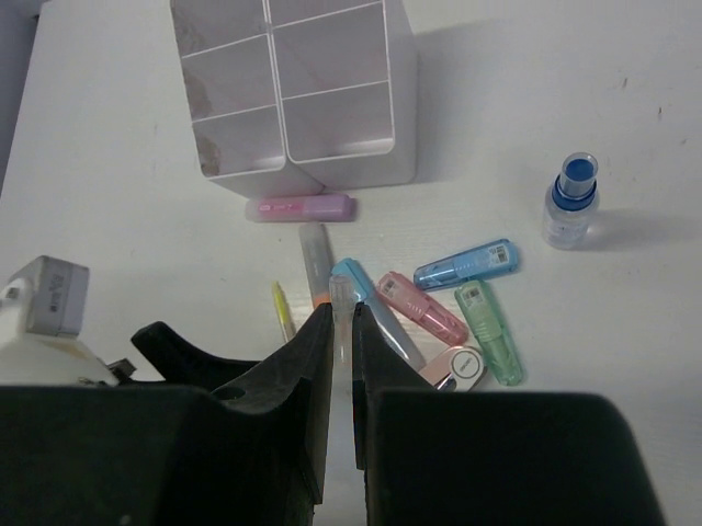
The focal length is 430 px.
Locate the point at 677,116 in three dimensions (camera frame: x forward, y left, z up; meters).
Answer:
(0.323, -0.241, 0.109)

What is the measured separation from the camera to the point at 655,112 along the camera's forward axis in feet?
1.08

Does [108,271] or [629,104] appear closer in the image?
[629,104]

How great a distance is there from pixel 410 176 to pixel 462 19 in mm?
165

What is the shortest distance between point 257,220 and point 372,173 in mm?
142

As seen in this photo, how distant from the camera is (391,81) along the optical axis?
1.041 feet

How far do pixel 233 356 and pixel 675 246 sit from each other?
39.0cm

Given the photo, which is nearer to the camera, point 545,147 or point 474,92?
point 545,147

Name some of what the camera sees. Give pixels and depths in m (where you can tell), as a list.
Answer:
- blue-capped bottle (570,202): 0.246 m
- orange-capped marker (316,258): 0.401 m
- pink-purple marker (302,209): 0.414 m
- blue marker (373,308)
- thin grey pen (341,292)
- yellow pen (283,312): 0.414 m

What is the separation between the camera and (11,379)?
20.8cm

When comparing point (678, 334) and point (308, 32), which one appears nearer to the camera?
point (678, 334)

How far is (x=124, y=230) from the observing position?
523 mm

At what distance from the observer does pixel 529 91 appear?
37.0 centimetres

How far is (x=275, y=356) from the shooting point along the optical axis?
0.319 ft

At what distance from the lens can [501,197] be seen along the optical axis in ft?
1.18

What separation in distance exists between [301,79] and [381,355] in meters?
0.34

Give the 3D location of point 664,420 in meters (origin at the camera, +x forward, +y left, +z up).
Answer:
(0.291, -0.207, -0.110)

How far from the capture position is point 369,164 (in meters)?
0.36
